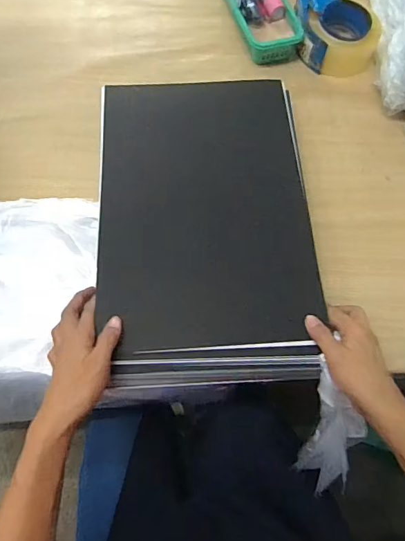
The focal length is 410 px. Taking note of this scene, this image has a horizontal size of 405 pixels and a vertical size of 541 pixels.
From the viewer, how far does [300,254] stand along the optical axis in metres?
0.484

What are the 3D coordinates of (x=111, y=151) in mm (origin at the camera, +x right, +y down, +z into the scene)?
(-119, -157, 537)

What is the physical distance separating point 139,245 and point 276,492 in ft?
1.289

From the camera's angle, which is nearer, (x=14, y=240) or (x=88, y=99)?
(x=14, y=240)

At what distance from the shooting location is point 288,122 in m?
0.564

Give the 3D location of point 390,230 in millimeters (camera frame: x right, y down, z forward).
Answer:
(250, -55, 542)

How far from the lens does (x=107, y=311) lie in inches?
17.78

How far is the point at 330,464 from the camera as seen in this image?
480 mm

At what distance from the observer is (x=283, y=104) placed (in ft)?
1.869

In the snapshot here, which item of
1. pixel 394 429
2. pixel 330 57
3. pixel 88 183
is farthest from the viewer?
pixel 330 57

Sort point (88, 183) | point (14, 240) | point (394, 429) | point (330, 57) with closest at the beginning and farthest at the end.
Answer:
point (394, 429) < point (14, 240) < point (88, 183) < point (330, 57)

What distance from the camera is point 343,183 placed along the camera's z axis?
57.3 cm

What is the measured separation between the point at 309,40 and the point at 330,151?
18.5cm

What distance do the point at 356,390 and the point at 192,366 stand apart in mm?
169

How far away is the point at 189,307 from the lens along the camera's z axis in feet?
1.567

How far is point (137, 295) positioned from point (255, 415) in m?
0.322

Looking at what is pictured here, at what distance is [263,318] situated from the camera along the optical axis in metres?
0.467

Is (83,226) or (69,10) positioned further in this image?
(69,10)

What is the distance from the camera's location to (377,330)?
1.671ft

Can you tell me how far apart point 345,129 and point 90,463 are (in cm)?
62.2

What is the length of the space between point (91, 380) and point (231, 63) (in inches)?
20.34

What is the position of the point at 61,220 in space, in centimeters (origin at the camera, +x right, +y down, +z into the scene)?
(-17.9, -6.5, 52.4)
